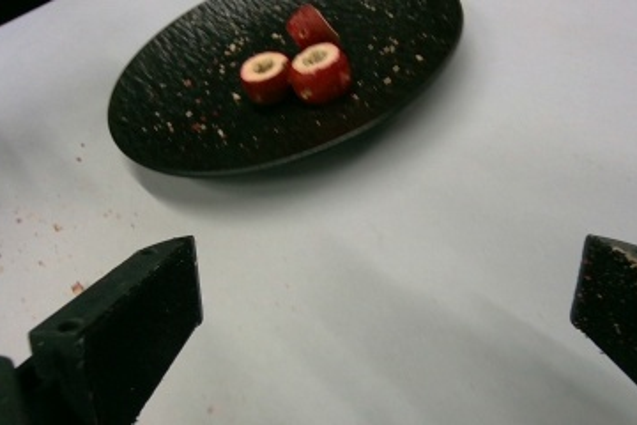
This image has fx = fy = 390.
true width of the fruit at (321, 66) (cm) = 3.0
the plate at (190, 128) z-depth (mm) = 206
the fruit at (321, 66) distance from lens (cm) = 18.4
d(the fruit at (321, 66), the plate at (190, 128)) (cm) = 7.9
